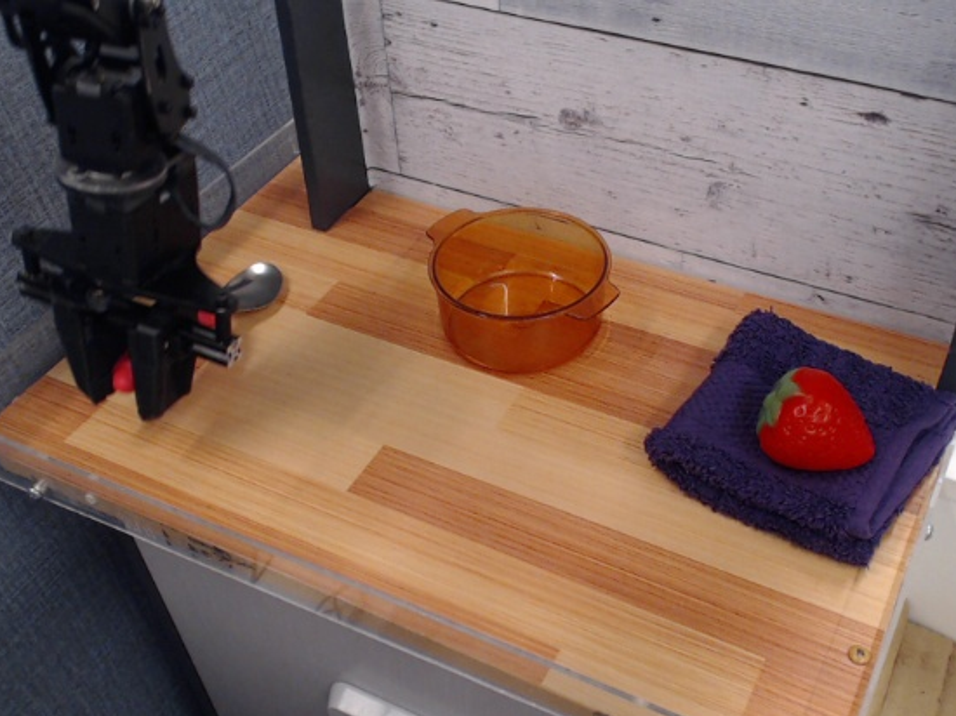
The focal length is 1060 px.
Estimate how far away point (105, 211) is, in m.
0.399
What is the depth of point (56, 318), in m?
0.436
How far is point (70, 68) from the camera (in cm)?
38.2
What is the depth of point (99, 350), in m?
0.453
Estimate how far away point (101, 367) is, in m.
0.458
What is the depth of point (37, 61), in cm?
37.0
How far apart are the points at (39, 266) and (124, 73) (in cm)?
10.4
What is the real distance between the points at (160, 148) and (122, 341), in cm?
9.7
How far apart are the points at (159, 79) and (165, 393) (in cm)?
13.2
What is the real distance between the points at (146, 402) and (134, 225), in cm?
8.1
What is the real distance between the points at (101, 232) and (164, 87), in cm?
6.2
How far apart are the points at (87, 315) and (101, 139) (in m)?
0.083
